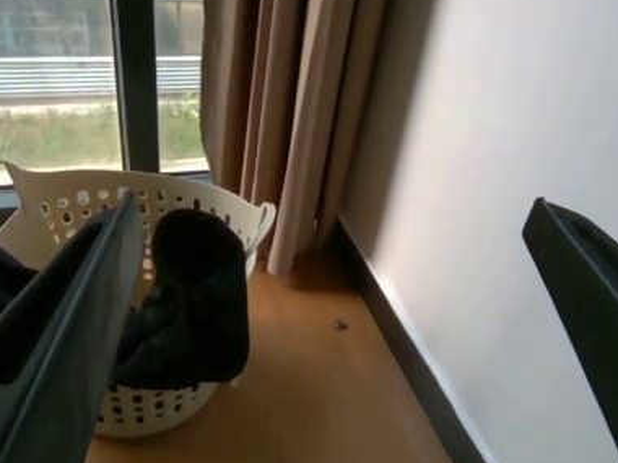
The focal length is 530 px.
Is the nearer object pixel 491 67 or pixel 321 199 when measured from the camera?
pixel 491 67

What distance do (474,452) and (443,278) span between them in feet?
0.96

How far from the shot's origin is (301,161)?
3.428 feet

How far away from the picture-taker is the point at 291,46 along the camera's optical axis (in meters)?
0.96

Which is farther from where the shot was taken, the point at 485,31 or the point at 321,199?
the point at 321,199

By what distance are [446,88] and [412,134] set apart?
0.403 feet

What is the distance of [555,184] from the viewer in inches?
27.50

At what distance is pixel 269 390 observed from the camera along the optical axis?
3.120ft

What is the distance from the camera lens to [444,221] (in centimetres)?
91.0

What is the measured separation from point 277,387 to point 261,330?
0.14 meters

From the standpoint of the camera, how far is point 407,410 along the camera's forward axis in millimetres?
966

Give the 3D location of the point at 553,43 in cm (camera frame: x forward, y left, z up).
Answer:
(67.5, -31.0, 23.9)

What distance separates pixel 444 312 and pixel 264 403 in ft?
1.18

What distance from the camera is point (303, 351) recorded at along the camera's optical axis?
1.04 meters

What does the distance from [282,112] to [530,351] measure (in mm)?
608

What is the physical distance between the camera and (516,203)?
29.92 inches

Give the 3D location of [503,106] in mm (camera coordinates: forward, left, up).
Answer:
(761, -278, 179)

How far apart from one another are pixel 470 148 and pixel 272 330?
524mm

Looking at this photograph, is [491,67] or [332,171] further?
[332,171]

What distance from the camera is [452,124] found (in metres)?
0.86

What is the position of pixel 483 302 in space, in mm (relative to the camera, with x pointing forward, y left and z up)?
(848, -280, -116)
